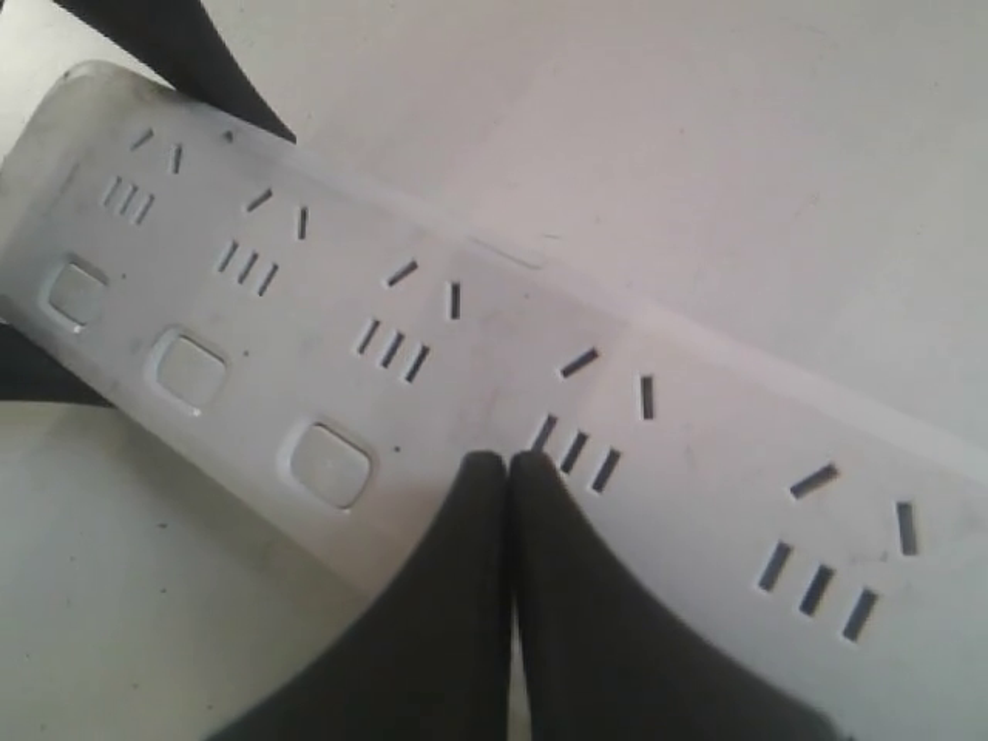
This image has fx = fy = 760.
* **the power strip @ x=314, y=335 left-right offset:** left by 3.3 centimetres
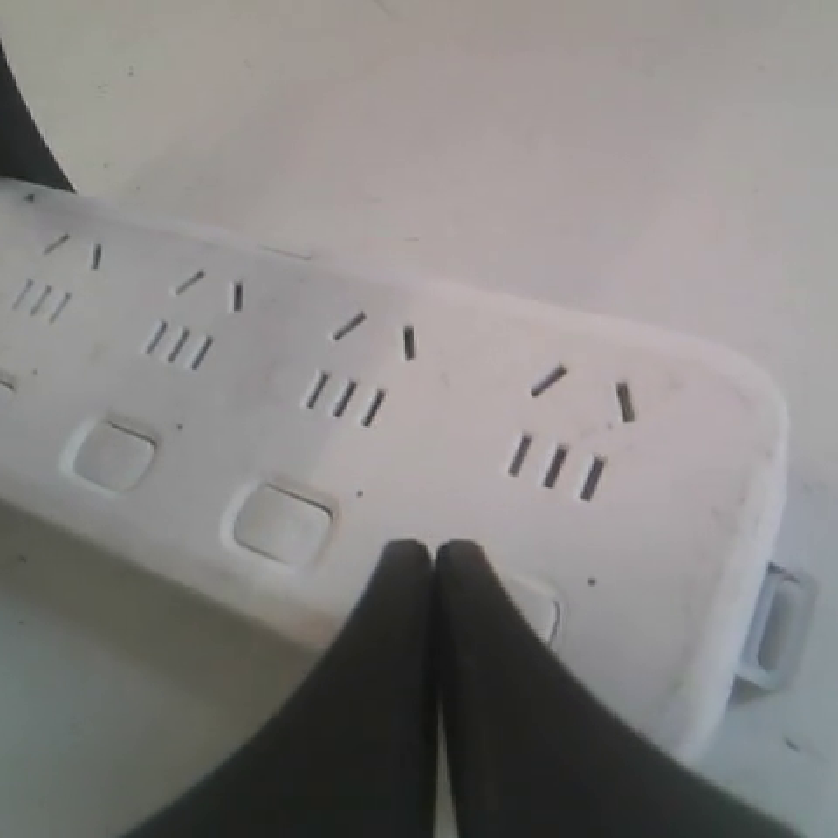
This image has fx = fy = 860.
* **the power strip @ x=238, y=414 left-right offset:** left by 3.0 centimetres
